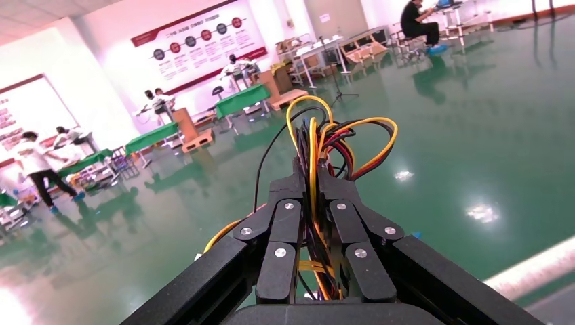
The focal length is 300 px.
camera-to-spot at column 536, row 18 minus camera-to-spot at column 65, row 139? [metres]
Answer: -0.80 m
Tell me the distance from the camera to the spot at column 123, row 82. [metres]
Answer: 7.16 m
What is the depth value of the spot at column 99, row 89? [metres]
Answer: 6.83 m
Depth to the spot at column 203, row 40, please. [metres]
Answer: 7.59 m
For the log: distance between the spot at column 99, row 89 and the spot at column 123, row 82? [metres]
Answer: 0.57 m
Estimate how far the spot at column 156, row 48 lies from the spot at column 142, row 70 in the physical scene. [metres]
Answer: 0.65 m
